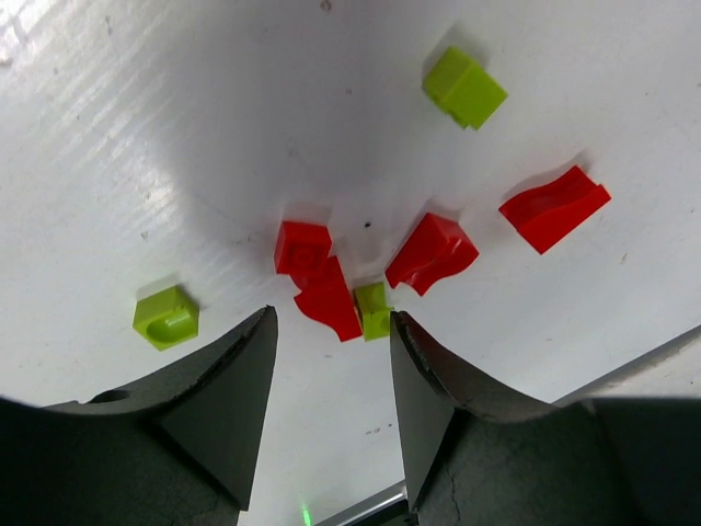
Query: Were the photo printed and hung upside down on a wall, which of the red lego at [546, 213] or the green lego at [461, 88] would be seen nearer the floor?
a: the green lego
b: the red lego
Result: a: the green lego
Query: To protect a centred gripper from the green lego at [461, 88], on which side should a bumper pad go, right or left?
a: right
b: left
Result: a: right
